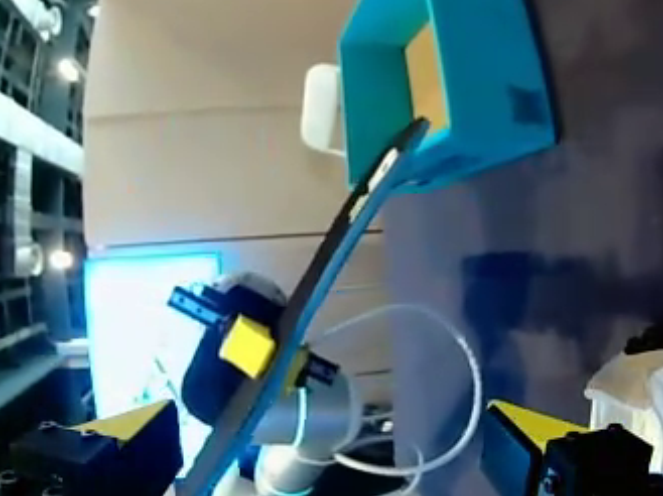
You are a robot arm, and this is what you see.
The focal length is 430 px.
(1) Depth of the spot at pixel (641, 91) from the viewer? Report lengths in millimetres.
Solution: That's 287mm.
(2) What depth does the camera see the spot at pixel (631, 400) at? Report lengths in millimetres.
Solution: 215mm.
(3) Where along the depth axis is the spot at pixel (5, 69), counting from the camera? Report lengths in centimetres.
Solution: Maybe 410.6cm.
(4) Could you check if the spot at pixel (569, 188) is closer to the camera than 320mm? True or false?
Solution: False
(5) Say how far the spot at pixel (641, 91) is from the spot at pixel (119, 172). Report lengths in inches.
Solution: About 81.2in.
